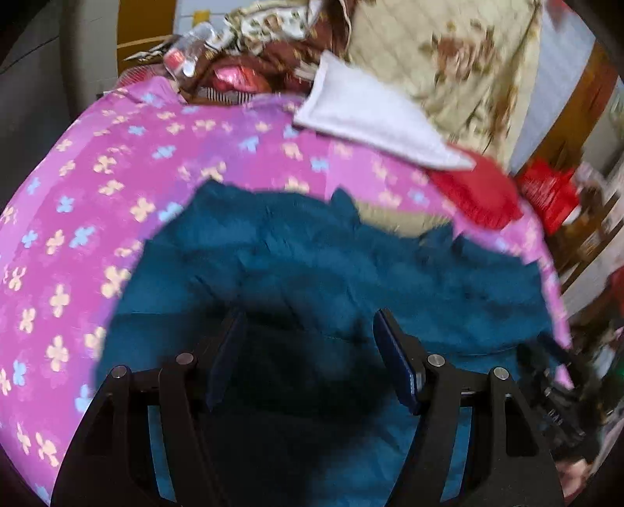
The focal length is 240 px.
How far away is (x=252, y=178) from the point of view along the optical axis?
13.24 inches

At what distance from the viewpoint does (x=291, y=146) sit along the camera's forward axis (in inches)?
15.82

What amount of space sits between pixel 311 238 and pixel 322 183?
20.7 cm

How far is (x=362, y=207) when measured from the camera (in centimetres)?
32.4

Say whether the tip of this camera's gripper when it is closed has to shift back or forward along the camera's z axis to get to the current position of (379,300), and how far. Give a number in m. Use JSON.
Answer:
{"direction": "forward", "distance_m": 0.036}

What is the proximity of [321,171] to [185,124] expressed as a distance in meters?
0.297

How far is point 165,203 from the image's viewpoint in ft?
0.900

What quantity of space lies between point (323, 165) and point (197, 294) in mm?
325

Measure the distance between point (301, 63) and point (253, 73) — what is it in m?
0.138

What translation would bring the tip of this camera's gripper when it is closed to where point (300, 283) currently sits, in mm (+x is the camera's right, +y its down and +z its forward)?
(-5, -16, 36)

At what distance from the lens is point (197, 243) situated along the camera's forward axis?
0.178 metres

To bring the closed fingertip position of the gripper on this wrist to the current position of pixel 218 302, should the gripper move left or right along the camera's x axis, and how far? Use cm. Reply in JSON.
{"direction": "left", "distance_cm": 5.9}

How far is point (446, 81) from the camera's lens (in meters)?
0.528

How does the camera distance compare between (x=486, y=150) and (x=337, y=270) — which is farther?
(x=486, y=150)

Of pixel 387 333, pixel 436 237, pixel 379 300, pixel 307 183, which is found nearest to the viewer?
pixel 387 333

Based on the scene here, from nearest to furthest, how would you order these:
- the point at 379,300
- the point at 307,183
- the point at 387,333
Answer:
the point at 387,333
the point at 379,300
the point at 307,183

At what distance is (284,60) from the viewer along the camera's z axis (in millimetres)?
491

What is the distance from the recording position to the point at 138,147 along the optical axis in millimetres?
321

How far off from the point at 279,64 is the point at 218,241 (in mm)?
602

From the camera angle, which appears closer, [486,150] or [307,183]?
[307,183]

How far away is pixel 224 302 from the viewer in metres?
0.149

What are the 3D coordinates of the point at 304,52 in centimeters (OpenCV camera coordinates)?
(-1.2, -57.4, 50.2)

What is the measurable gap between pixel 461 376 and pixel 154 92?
748 mm

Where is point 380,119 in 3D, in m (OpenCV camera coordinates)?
(0.156, -0.297, 0.450)

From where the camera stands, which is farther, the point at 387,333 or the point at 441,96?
the point at 441,96

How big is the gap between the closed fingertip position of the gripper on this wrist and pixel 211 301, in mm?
66

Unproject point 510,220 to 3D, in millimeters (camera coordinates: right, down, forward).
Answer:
(589, -101, 512)
